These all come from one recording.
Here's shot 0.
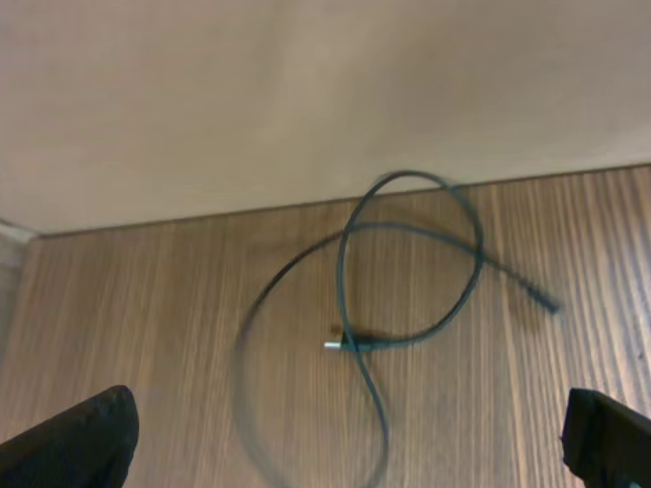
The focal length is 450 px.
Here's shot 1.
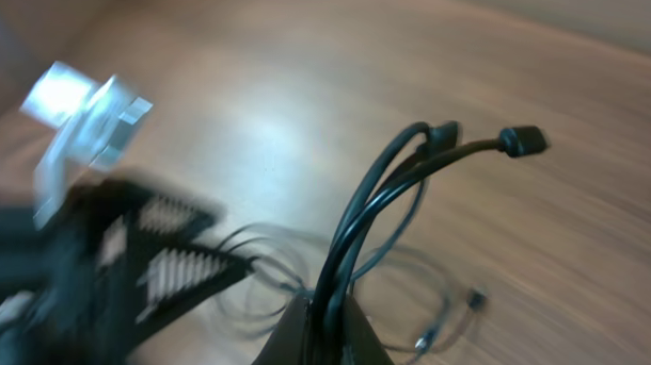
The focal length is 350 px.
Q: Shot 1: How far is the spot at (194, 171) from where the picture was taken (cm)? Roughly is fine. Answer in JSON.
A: {"estimate_cm": 56}
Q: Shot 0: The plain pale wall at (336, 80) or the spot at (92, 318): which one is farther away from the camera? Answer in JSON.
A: {"estimate": "spot at (92, 318)"}
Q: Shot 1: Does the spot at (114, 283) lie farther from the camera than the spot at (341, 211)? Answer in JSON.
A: {"estimate": false}
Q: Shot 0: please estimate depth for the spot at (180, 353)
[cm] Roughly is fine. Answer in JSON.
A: {"estimate_cm": 42}
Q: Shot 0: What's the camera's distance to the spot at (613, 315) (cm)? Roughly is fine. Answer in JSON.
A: {"estimate_cm": 30}
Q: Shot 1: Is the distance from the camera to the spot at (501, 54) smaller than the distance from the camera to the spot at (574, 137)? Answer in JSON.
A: {"estimate": false}
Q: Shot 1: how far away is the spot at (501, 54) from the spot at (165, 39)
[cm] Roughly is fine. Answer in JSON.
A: {"estimate_cm": 63}
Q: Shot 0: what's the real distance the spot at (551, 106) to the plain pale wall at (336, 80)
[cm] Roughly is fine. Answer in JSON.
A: {"estimate_cm": 13}
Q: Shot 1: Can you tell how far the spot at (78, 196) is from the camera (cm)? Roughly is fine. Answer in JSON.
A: {"estimate_cm": 21}
